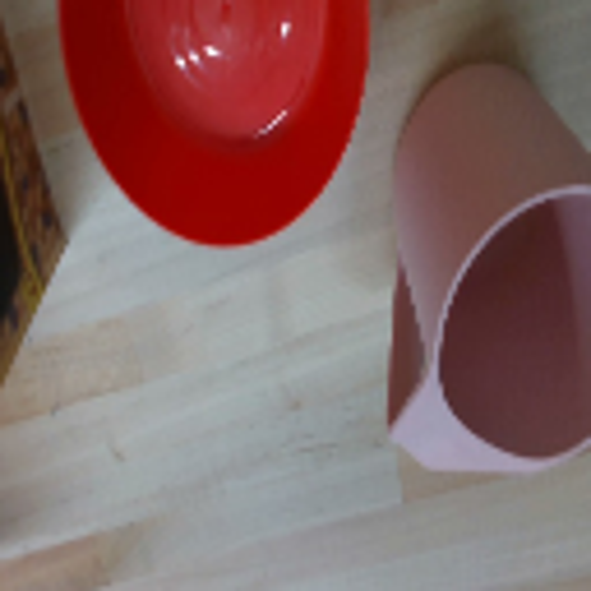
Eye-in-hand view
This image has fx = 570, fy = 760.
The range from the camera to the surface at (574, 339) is 23.0 centimetres.
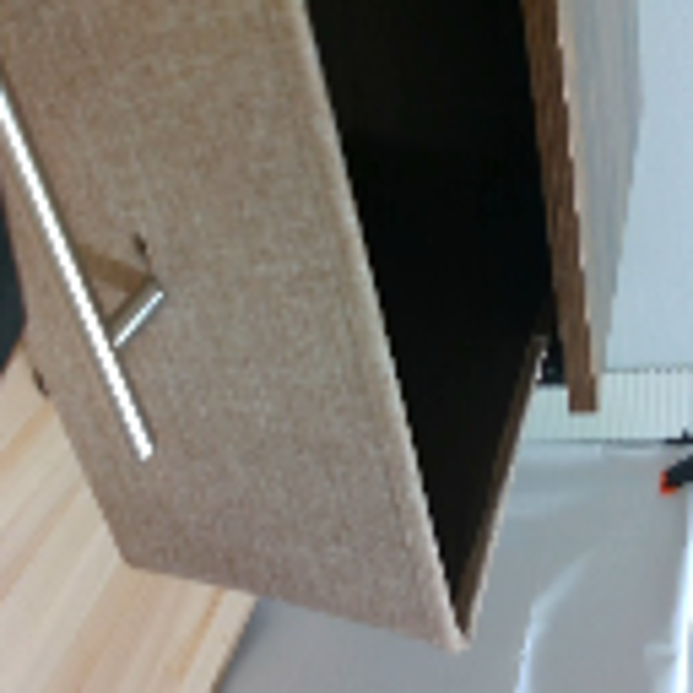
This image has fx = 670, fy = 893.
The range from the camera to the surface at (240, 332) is 24.0 centimetres.
